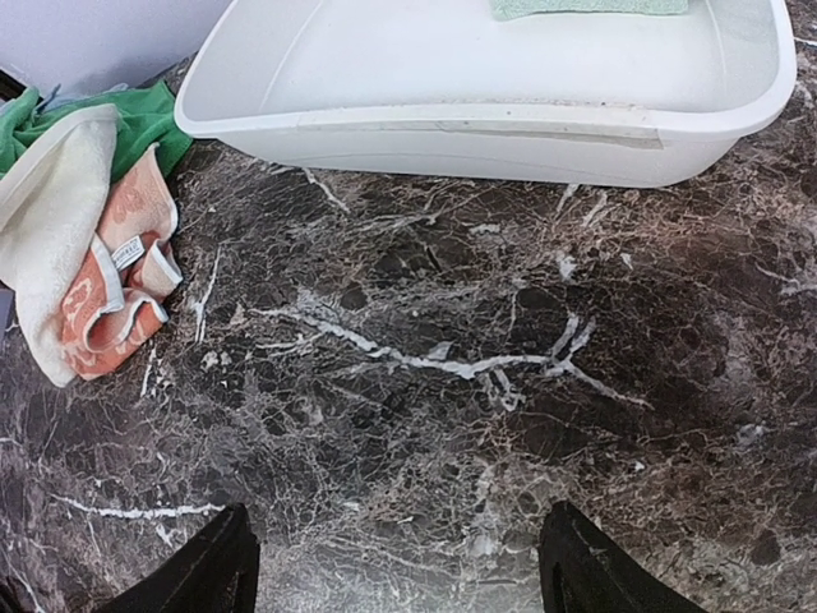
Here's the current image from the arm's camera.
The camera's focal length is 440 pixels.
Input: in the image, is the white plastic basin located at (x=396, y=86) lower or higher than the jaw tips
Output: higher
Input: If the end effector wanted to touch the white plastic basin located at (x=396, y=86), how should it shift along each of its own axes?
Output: left 0.2 centimetres, up 10.6 centimetres, forward 25.1 centimetres
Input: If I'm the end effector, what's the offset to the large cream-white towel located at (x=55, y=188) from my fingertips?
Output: left 28.4 centimetres, up 5.7 centimetres, forward 22.9 centimetres
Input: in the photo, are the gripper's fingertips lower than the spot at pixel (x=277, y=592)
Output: no
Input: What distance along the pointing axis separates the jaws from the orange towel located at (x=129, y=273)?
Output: about 22.3 centimetres
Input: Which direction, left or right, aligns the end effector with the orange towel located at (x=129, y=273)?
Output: left
